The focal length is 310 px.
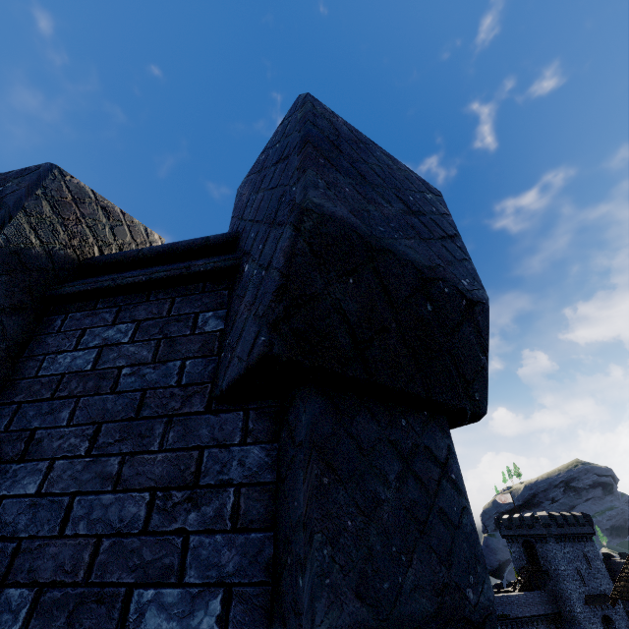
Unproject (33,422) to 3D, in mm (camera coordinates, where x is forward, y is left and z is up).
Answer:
(1611, 1438, -551)

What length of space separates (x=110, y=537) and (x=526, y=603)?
238ft

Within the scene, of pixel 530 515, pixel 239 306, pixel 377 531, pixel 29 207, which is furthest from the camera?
pixel 530 515

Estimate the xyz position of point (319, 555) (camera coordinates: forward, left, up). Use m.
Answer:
(0.96, -0.02, -0.73)

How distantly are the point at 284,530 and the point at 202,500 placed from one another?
1.22 ft

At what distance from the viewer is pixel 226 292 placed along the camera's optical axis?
1.87 metres

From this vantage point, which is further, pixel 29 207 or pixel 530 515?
pixel 530 515

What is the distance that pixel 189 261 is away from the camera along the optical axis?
84.3 inches

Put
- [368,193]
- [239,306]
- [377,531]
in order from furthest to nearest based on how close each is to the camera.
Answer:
[368,193]
[239,306]
[377,531]

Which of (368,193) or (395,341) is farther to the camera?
(368,193)

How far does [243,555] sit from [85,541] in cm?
67

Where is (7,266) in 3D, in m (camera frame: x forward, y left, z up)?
(1.90, 1.85, 0.29)

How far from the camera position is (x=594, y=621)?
4712cm

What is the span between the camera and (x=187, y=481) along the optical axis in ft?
4.23

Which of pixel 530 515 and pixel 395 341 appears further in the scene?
pixel 530 515

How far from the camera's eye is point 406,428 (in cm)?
145

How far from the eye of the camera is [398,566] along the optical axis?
3.55 ft

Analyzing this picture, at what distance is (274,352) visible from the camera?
112 centimetres

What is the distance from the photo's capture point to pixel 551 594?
165 ft

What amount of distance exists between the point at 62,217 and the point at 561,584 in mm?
76415

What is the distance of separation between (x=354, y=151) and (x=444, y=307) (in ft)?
3.52

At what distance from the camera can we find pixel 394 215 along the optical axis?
1.75 meters

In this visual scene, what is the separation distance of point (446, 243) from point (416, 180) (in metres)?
0.65
